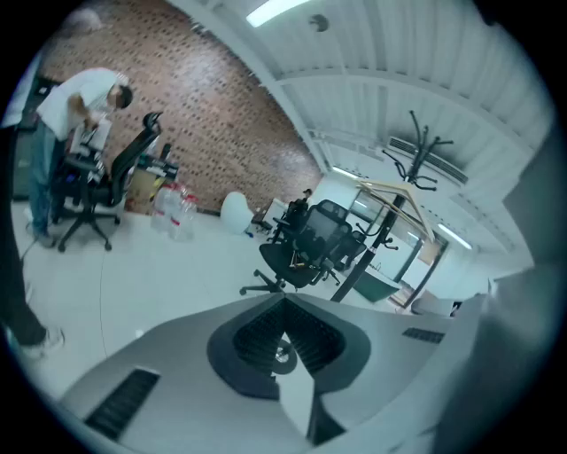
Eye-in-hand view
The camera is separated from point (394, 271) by 4.76 meters.
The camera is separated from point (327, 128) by 3.57 meters.
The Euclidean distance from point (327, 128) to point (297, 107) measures 1.13 meters.
